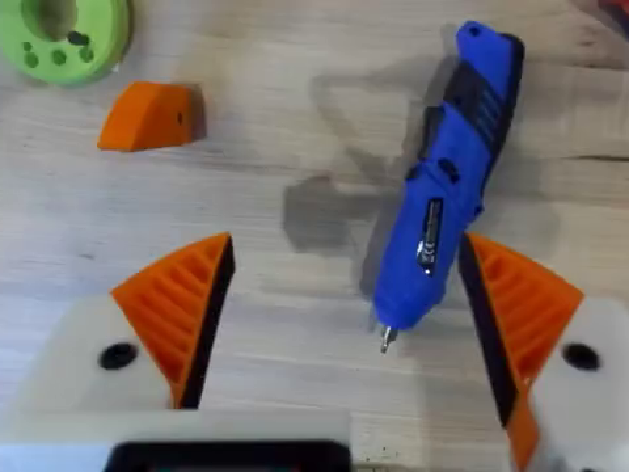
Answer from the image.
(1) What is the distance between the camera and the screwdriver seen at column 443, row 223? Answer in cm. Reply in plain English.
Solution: Seen from the camera, the screwdriver seen at column 443, row 223 lies at a depth of 30.0 cm.
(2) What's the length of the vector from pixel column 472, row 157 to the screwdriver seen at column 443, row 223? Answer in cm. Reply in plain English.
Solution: The direct distance between pixel column 472, row 157 and the screwdriver seen at column 443, row 223 works out to 4.4 cm.
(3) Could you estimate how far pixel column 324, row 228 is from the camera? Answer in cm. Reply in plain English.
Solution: From the lens, pixel column 324, row 228 is about 35.3 cm away.
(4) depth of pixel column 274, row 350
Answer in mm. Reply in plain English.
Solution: Pixel column 274, row 350 is at a depth of 381 mm.
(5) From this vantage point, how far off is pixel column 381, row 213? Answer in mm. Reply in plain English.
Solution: Seen from the camera, pixel column 381, row 213 lies at a depth of 345 mm.
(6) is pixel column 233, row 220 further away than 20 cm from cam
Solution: Yep
